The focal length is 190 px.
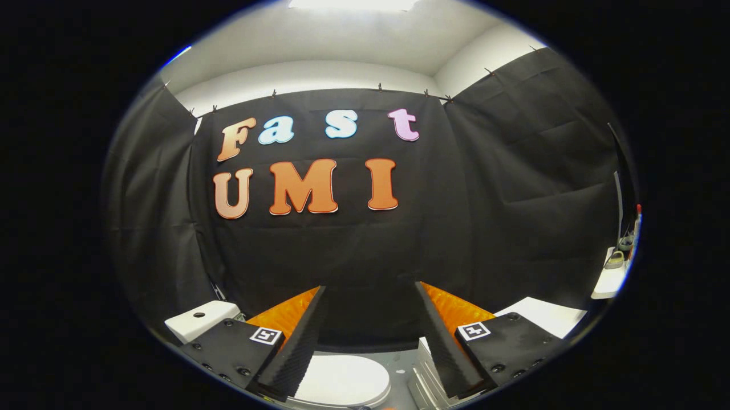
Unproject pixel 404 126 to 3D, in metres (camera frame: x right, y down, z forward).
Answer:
(0.246, -0.718, 1.214)

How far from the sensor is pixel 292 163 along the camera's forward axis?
101.2 cm

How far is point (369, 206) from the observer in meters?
1.043

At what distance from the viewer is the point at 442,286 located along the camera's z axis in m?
1.008

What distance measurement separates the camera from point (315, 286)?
3.115ft

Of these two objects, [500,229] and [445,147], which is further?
[445,147]

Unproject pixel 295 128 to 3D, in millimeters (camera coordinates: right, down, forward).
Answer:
(-497, -641, 1060)

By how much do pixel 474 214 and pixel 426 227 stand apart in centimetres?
35.9

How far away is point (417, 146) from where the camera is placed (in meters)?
1.193

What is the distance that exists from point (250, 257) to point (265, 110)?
122.1 cm

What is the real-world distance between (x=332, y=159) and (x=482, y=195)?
987 mm

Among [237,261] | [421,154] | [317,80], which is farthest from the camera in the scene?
[317,80]

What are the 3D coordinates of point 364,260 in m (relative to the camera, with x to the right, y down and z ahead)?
(-0.033, 0.301, 0.990)

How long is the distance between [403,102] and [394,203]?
3.376 feet

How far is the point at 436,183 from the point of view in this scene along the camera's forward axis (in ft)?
3.743

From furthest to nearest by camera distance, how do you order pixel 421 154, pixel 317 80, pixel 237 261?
pixel 317 80 > pixel 421 154 > pixel 237 261

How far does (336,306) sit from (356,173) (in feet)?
2.964

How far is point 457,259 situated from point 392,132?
1.050m

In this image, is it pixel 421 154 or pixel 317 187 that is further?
pixel 421 154

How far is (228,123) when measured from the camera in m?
0.999

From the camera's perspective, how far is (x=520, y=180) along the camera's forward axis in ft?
2.716

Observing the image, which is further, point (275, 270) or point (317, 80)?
point (317, 80)

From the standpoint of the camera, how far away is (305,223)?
0.973 metres
